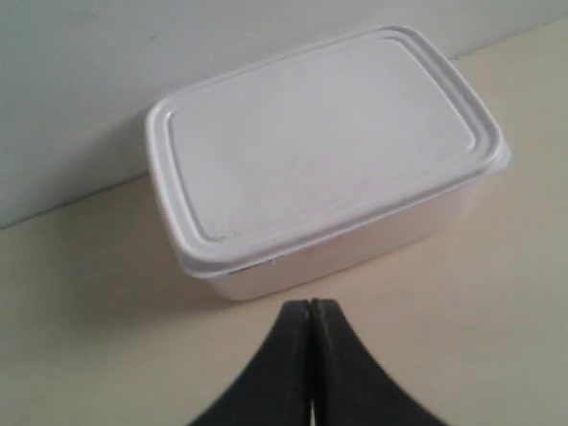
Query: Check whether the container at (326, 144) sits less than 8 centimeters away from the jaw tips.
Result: No.
